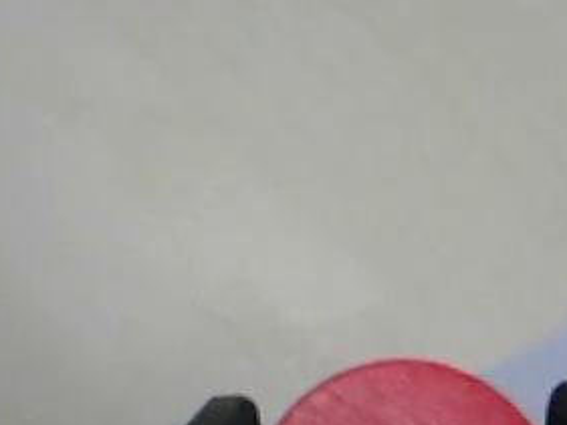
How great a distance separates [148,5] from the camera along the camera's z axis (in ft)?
0.63

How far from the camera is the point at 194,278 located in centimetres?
17.2

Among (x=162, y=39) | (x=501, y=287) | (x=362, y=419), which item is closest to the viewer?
(x=362, y=419)

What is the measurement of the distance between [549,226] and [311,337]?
0.05 m

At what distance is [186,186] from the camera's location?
0.18 meters

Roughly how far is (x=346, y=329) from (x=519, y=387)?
0.03m

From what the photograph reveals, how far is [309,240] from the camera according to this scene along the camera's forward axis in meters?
0.17

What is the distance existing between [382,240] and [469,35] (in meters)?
0.04

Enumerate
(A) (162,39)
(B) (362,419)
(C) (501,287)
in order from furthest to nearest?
(A) (162,39) → (C) (501,287) → (B) (362,419)

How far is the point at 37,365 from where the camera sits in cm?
16.9

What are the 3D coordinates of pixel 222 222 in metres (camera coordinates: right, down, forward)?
(-0.010, 0.002, 0.175)

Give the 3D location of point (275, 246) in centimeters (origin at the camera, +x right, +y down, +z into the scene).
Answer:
(-0.1, 0.6, 17.3)

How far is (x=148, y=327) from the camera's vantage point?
16.9cm

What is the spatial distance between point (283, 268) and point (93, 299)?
0.03 m

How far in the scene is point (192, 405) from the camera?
164mm

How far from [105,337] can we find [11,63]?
5.6 centimetres

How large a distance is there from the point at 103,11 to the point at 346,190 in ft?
0.19

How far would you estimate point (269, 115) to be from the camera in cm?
18.2

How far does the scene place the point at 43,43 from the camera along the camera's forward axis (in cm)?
19.0

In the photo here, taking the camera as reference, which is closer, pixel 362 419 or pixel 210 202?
pixel 362 419

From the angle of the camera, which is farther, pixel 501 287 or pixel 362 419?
pixel 501 287

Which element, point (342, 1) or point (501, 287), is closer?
point (501, 287)

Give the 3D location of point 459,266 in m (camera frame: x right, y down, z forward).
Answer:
(0.030, 0.009, 0.169)
